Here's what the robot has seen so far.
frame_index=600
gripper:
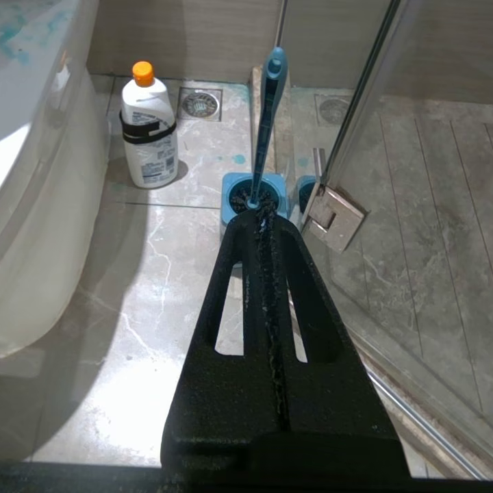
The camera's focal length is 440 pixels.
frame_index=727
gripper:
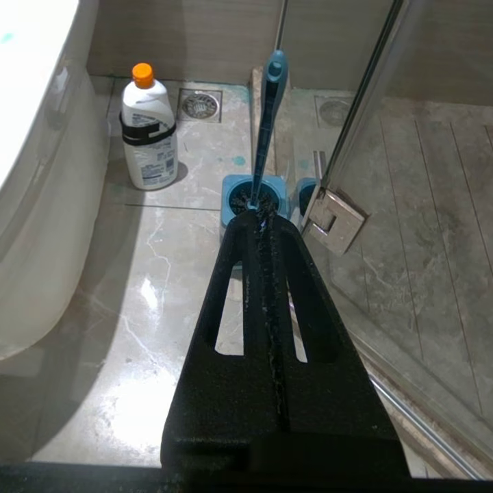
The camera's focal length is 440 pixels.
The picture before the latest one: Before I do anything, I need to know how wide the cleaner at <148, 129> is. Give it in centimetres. 8.9 cm
